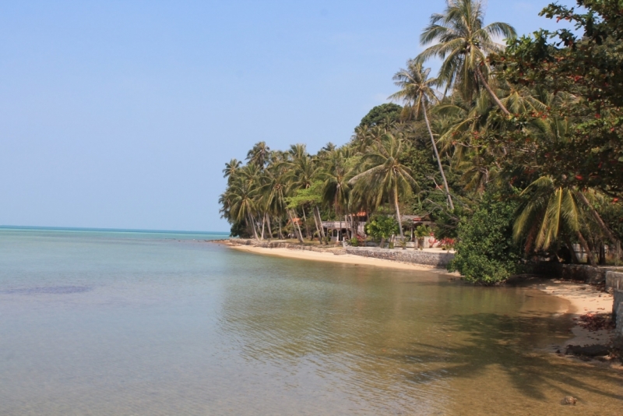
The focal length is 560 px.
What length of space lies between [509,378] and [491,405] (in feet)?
4.58

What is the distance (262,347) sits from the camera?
11.1 m

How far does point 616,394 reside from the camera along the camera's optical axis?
25.5ft

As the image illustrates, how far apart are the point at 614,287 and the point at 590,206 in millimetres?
5924

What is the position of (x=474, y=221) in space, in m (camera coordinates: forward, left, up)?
(22.06, -6.43, -0.54)

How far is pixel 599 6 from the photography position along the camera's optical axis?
7.07 meters

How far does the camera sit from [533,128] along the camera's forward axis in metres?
18.5

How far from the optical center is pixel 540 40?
721cm

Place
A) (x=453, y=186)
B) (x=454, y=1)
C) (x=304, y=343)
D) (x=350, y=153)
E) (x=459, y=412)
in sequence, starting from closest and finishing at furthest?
(x=459, y=412) → (x=304, y=343) → (x=454, y=1) → (x=453, y=186) → (x=350, y=153)

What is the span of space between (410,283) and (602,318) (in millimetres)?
10499

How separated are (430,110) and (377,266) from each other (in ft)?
34.8

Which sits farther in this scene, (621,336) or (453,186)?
(453,186)

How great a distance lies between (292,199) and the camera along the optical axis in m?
52.3

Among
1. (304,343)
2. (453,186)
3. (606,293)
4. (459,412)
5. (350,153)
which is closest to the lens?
(459,412)

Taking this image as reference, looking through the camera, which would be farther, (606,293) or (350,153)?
(350,153)

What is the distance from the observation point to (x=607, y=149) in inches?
320

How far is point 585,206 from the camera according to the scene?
60.3 feet

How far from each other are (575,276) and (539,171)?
13.5 metres

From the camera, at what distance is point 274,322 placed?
14.0m

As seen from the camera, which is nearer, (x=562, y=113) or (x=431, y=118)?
(x=562, y=113)

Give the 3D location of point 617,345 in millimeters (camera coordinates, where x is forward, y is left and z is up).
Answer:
(9859, -5384, -2421)

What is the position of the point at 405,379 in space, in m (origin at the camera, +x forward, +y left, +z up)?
(8.71, -1.46, -2.67)

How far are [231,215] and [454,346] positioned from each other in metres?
63.6
